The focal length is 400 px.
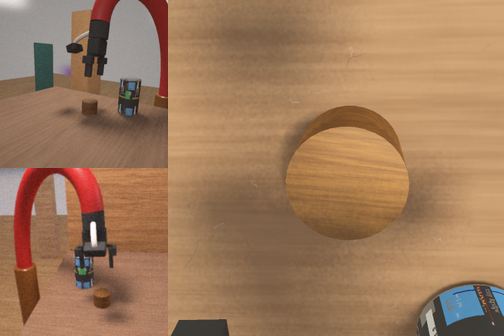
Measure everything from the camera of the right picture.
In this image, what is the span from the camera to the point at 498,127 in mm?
198

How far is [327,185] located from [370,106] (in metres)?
0.051

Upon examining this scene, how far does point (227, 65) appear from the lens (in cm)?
19.6

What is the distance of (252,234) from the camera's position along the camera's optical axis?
0.753 feet

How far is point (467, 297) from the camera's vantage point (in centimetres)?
21.8

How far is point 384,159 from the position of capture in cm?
16.5

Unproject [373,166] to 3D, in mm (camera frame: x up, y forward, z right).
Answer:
(0, 167, 16)

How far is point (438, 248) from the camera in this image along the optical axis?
0.225 m

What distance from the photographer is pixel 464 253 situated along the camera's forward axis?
0.737ft

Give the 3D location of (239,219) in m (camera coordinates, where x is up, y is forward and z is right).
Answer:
(-0.029, 0.227, -0.055)

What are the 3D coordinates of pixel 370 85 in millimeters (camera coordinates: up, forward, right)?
(40, 195, 17)

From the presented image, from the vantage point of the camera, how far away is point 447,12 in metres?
0.181

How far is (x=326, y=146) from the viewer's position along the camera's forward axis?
0.165 metres
